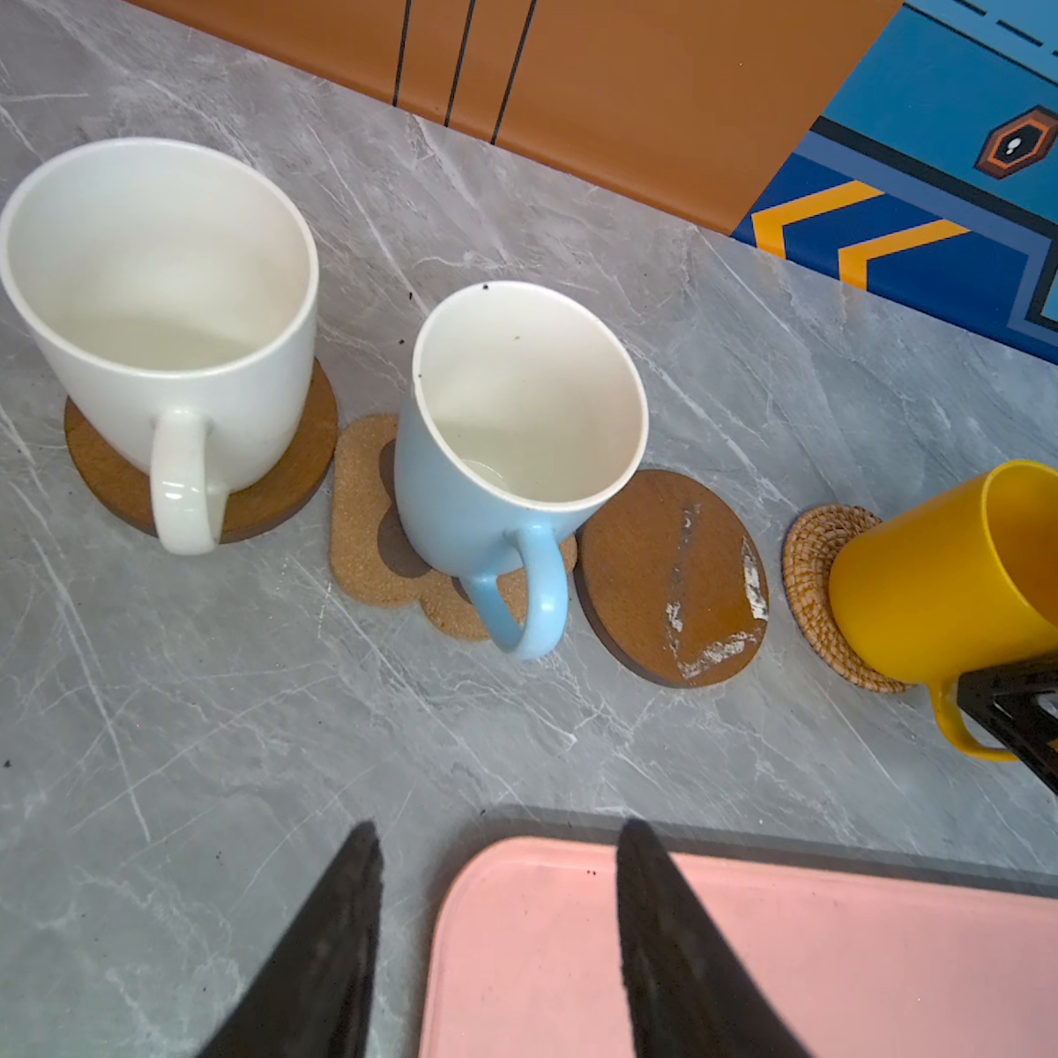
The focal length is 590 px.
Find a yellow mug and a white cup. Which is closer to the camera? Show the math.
Yellow mug: at (995, 578), depth ~ 25.0 cm
White cup: at (155, 251), depth ~ 20.7 cm
Compare the depths: 20.7 < 25.0
Answer: white cup
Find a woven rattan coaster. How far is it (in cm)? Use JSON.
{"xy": [831, 523], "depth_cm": 36.2}
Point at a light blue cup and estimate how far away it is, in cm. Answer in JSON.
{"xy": [561, 416], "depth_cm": 24.6}
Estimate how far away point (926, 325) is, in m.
0.487
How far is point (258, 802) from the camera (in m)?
0.225
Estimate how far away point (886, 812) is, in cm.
30.4
